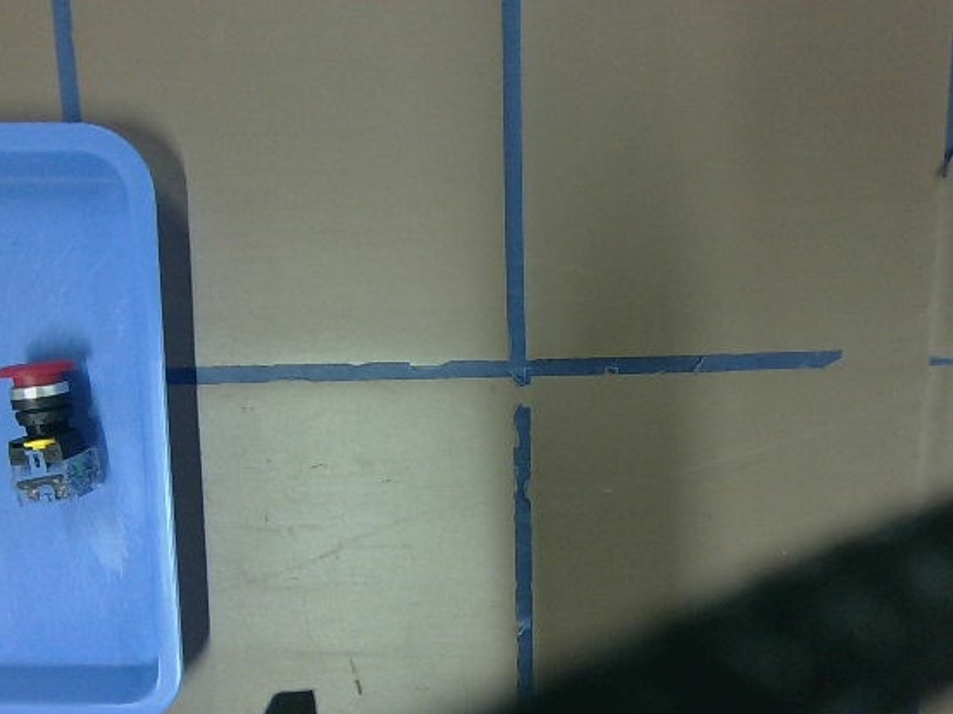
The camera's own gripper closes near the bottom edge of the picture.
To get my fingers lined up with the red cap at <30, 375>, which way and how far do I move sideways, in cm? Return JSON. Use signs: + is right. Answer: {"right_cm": -26.2}
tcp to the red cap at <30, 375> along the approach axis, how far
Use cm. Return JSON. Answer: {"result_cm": 27.3}
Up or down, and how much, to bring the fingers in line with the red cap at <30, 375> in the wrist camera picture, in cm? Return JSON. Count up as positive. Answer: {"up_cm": 4.9}
